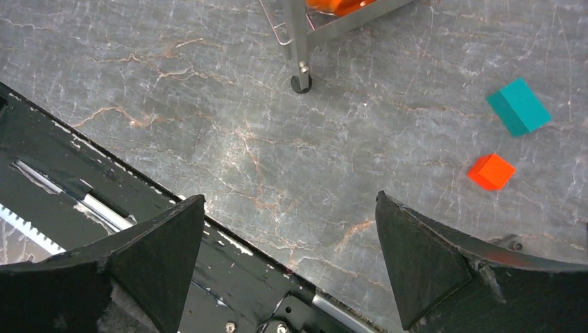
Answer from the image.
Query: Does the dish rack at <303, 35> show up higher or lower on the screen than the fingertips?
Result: The dish rack at <303, 35> is higher in the photo.
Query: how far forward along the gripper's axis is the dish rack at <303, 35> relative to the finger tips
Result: 0.132 metres more.
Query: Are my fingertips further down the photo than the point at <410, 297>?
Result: No.
